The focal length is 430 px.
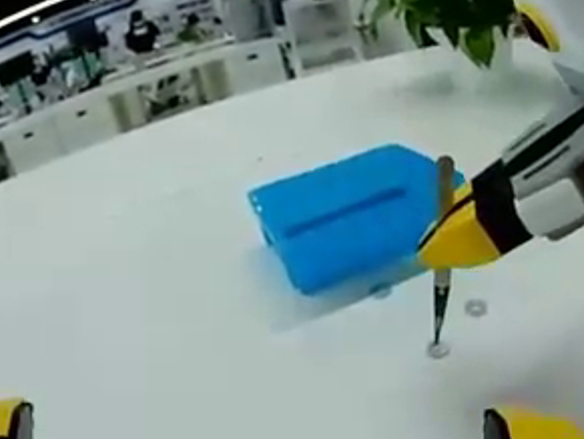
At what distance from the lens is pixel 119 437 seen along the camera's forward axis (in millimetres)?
233

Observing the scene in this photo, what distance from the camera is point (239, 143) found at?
0.73 m

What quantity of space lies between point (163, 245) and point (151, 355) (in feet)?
0.57

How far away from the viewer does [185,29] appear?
4.67m

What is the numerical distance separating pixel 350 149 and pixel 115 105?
2564 mm

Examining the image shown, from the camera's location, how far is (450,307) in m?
0.28

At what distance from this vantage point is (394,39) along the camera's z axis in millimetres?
2789

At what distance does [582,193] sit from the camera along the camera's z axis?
5.80 inches

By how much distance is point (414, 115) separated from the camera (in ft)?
2.19

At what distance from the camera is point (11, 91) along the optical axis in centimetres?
436.3

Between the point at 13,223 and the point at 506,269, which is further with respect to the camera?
the point at 13,223

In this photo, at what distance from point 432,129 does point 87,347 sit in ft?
1.74

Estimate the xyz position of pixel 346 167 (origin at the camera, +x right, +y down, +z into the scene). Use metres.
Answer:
(0.055, -0.052, 0.421)

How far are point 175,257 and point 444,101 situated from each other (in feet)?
1.79

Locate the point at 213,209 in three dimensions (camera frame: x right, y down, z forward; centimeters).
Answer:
(-9.5, -1.2, 51.1)

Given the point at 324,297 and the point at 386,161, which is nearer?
the point at 324,297

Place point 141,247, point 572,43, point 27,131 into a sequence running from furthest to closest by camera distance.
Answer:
point 27,131
point 141,247
point 572,43

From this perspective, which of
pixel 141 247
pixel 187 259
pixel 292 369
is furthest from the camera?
pixel 141 247

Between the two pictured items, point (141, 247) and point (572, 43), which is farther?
point (141, 247)

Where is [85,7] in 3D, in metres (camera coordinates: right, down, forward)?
(-2.649, -2.763, 4.516)

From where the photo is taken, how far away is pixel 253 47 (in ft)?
8.68

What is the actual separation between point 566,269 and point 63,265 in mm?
523

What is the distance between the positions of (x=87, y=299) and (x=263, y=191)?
20.9 centimetres
